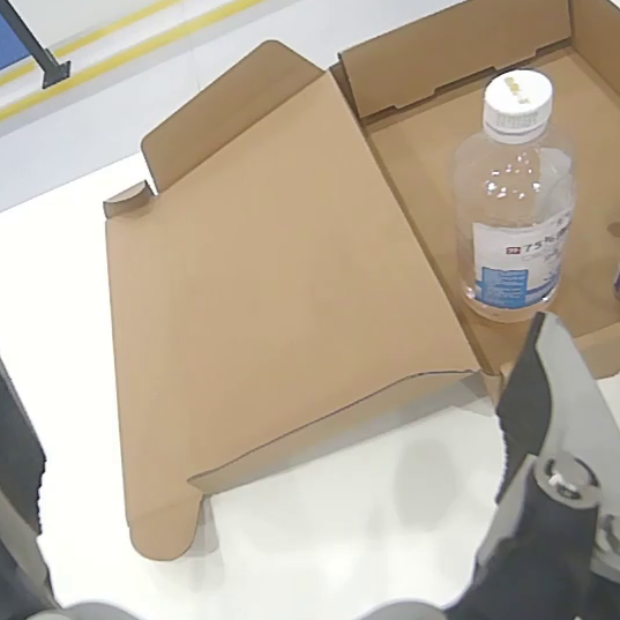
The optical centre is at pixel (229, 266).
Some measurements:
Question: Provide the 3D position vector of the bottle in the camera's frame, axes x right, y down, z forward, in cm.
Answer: (13.9, -4.1, 28.9)

